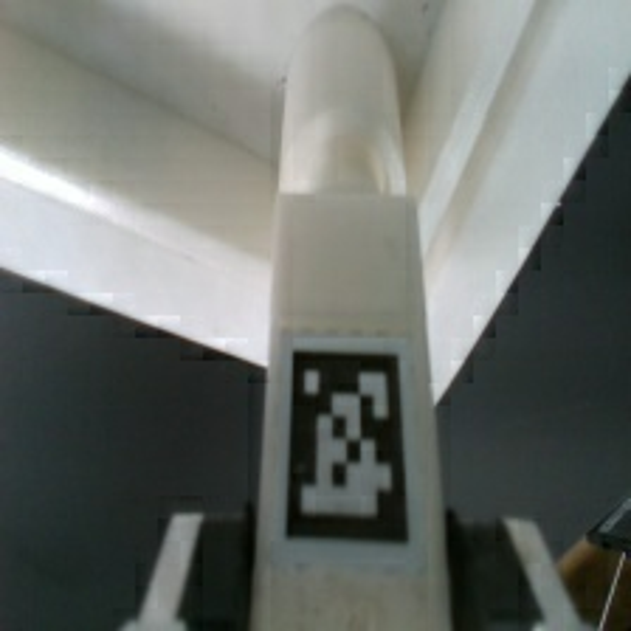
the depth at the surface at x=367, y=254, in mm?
83
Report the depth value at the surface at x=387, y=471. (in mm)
71
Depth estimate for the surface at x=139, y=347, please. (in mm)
187
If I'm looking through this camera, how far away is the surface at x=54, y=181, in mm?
114
